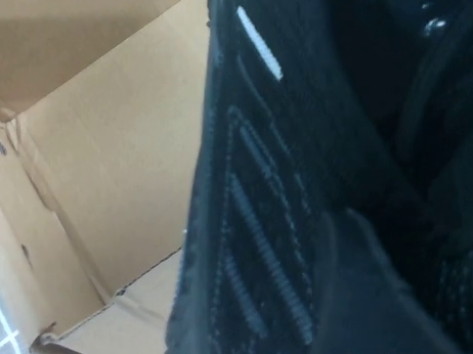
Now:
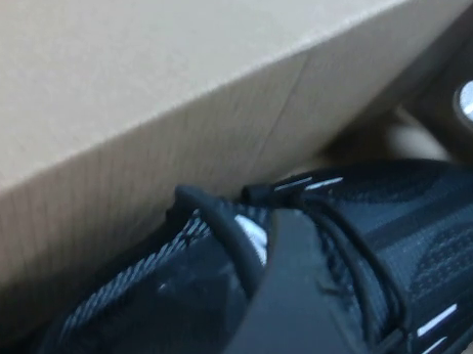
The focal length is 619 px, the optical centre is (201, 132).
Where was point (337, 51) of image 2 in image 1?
out of view
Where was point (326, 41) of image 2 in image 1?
out of view
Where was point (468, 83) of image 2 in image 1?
out of view
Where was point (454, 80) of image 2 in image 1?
out of view
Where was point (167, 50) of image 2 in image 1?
out of view
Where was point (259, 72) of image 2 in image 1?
out of view
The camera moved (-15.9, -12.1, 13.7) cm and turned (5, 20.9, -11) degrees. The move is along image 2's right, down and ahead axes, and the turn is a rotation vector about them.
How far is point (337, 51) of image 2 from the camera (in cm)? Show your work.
In image 1: out of view, so can't triangulate
Depth ≈ 21.7 cm
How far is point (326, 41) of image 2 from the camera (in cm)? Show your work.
In image 1: out of view, so can't triangulate
Depth ≈ 20.4 cm
